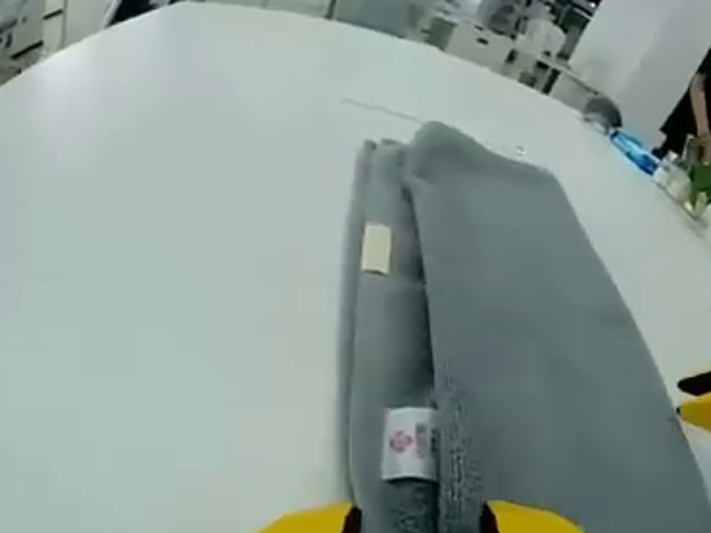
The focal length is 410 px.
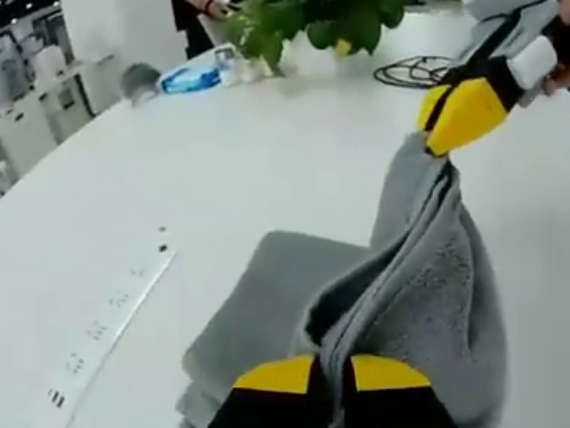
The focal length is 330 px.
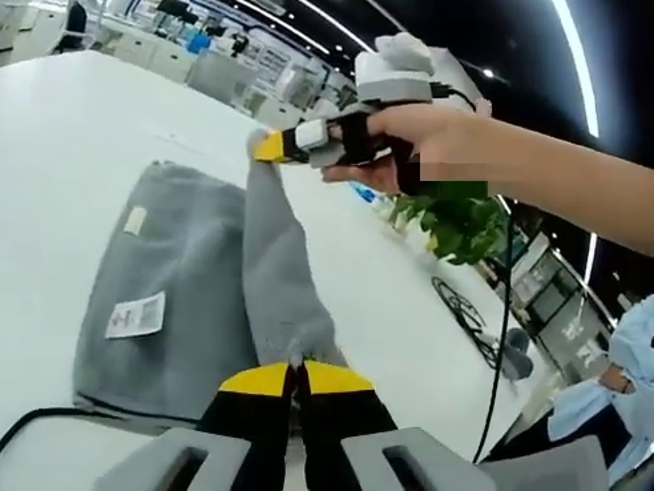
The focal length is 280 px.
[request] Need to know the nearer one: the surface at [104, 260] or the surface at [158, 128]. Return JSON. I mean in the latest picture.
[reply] {"answer": "surface at [104, 260]"}
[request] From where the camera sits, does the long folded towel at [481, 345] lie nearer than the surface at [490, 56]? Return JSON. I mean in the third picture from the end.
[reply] {"answer": true}
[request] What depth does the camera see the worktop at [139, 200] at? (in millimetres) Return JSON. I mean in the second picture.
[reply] {"answer_mm": 435}
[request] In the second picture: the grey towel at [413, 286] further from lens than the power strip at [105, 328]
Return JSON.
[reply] {"answer": false}
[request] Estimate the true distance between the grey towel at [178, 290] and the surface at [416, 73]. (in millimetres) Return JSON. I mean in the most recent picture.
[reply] {"answer_mm": 279}
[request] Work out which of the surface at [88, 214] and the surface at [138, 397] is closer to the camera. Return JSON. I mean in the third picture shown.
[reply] {"answer": "surface at [138, 397]"}
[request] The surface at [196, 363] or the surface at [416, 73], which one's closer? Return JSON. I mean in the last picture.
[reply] {"answer": "surface at [196, 363]"}
